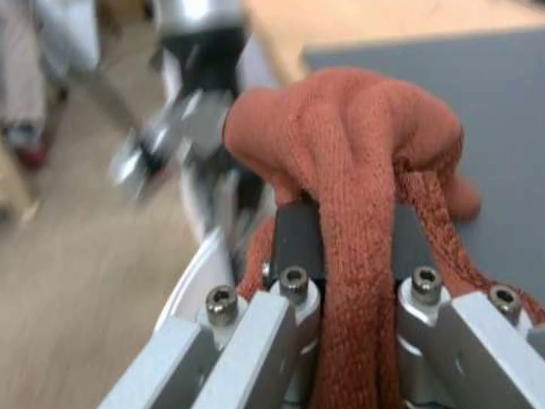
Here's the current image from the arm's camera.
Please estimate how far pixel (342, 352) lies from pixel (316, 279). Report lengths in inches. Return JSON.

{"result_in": 0.6}

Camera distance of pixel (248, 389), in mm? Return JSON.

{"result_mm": 66}

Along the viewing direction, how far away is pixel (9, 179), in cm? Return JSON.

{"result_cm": 158.5}

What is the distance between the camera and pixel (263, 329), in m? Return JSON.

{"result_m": 0.076}

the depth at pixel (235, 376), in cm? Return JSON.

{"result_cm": 6.8}

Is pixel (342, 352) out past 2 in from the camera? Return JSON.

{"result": true}

